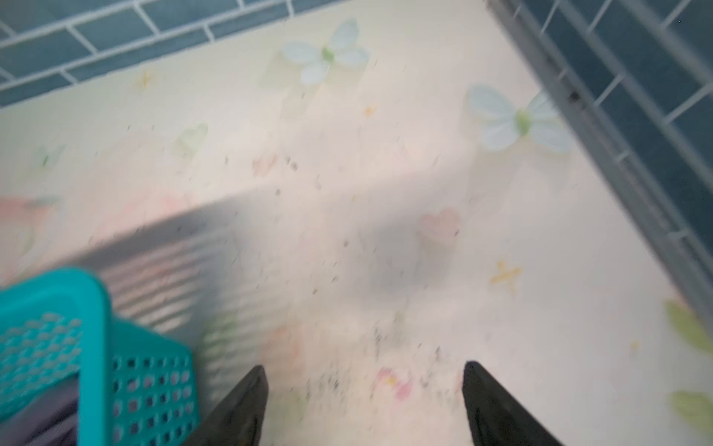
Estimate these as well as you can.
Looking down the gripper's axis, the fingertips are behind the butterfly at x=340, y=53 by thirty-three centimetres.
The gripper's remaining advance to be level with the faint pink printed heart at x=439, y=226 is fifteen centimetres.
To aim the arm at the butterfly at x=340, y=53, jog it three centimetres to the left and thirteen centimetres up.
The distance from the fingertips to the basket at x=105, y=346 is thirteen centimetres.
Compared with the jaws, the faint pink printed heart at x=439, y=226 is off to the right.
